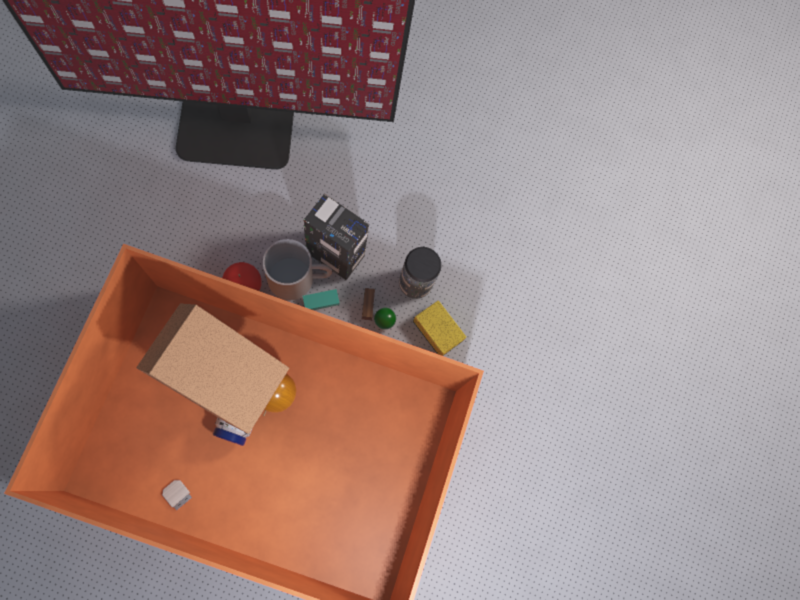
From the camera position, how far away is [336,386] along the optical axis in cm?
132.3

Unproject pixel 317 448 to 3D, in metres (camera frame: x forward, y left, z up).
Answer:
(1.292, 0.148, -0.266)

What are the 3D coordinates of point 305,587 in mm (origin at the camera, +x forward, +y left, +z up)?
(1098, 144, -437)

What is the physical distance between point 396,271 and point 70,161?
661 millimetres

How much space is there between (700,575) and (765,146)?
892 mm

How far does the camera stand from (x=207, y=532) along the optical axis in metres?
1.239

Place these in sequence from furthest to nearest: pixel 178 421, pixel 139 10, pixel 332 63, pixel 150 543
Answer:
pixel 178 421 > pixel 332 63 > pixel 139 10 > pixel 150 543

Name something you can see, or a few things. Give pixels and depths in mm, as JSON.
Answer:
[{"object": "sponge", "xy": [439, 328], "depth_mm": 1336}, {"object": "ball", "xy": [385, 318], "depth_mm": 1326}]

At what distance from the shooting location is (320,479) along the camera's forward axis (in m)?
1.279

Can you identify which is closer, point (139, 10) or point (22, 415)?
point (139, 10)

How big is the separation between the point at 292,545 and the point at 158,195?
27.49 inches

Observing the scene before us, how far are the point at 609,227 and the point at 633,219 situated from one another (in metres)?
0.055

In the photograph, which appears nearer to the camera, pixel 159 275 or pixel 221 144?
pixel 159 275

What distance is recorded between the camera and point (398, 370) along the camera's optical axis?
1335 millimetres

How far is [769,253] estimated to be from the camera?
1479mm

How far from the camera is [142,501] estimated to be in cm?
124.2

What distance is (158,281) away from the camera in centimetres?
129.4

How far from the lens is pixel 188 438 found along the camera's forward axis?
1275 mm
